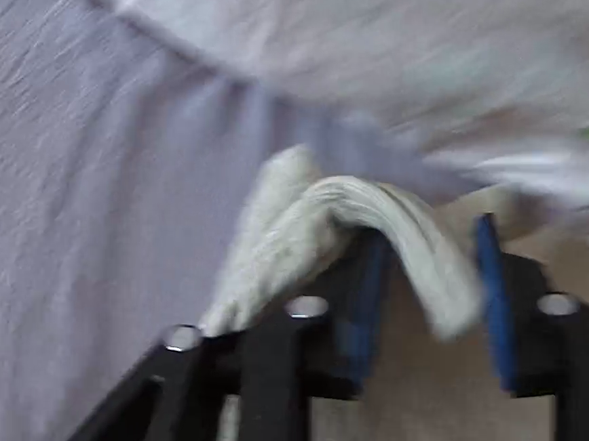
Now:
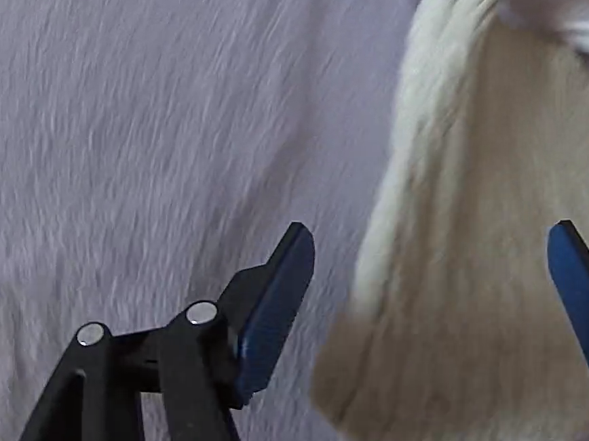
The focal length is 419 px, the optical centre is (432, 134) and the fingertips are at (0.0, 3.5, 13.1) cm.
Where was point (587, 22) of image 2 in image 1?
[517, 159]
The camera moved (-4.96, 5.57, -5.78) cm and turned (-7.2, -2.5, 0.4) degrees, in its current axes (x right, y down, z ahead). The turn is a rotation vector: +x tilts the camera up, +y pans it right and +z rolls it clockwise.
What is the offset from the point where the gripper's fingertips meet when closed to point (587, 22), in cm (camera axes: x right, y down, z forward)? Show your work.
In image 1: (517, 159)
Lens distortion: too large to triangulate
Estimated depth ≈ 28.2 cm
Right of the camera ≈ 11.3 cm
Down from the camera ≈ -8.2 cm
Offset = (right, down, depth) − fingertips = (11.3, -8.2, 28.2) − (0.0, 3.5, 13.1) = (11.3, -11.7, 15.1) cm
Between the fingers? no
